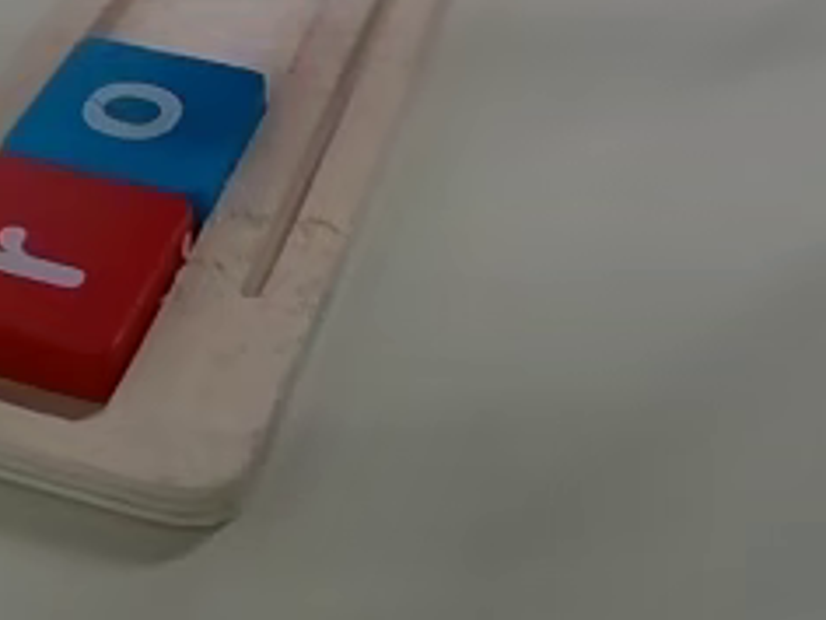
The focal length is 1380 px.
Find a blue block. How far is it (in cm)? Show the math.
Location: (131, 113)
Endpoints: (46, 80), (243, 153)
Apparent size = √((243 - 46)² + (153 - 80)²) = 210 px
Real size ≈ 3.4 cm
Depth = focal length · real size / apparent size = 1380 · 3.4 / 210 = 22.3 cm
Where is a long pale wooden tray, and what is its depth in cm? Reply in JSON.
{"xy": [169, 453], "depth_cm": 17.0}
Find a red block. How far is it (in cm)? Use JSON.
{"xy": [43, 267], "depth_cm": 18.3}
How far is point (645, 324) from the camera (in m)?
0.202
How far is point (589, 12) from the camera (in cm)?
27.3
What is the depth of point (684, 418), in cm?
18.7
